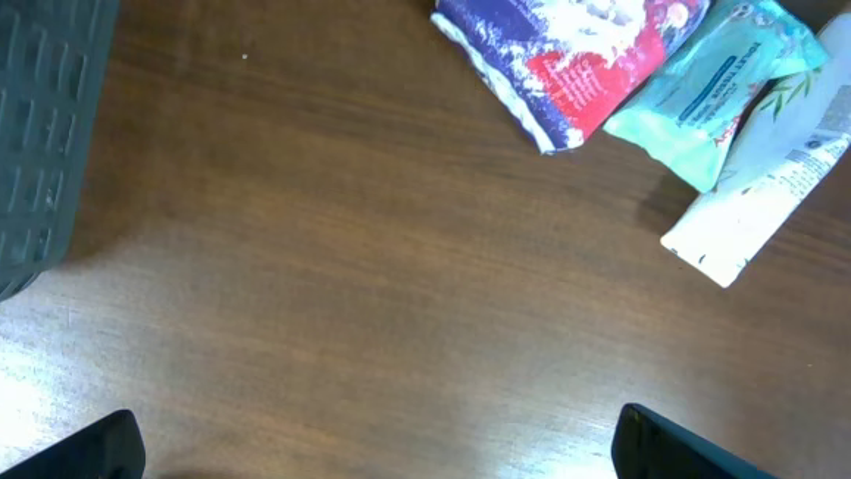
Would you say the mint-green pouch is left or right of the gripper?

right

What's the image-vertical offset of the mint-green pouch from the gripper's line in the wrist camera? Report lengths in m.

0.065 up

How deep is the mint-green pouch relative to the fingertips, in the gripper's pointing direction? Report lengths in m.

0.267

